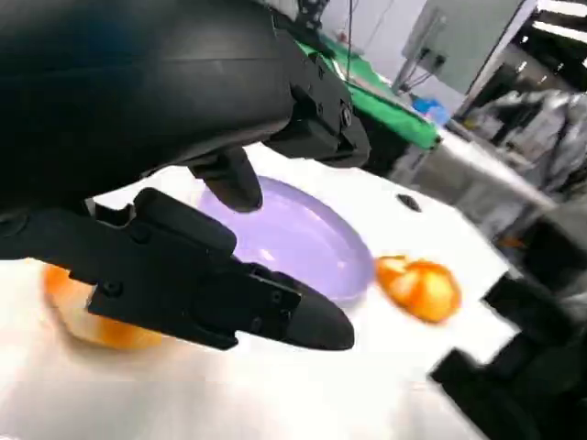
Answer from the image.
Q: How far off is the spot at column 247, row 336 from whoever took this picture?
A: The spot at column 247, row 336 sits about 280 millimeters away.
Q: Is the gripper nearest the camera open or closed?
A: Partly open
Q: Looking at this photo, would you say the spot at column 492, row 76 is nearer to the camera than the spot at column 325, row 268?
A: Nope.
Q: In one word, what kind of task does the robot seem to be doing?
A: Tidying
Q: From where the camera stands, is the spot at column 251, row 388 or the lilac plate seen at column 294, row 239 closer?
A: I'd say the spot at column 251, row 388.
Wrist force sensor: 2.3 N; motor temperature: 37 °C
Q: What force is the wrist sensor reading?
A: The wrist force sensor reads 2.3 N.
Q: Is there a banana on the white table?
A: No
